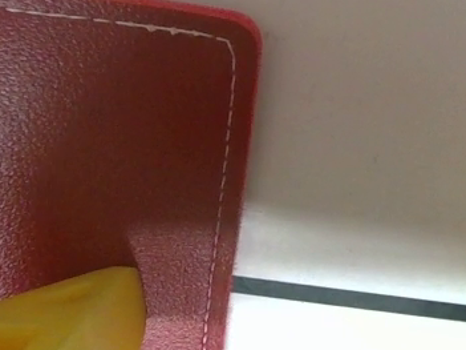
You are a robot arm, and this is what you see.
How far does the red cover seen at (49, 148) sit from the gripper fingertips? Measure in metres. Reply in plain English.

Distance from the fingertips to the red cover seen at (49, 148): 0.051 m.

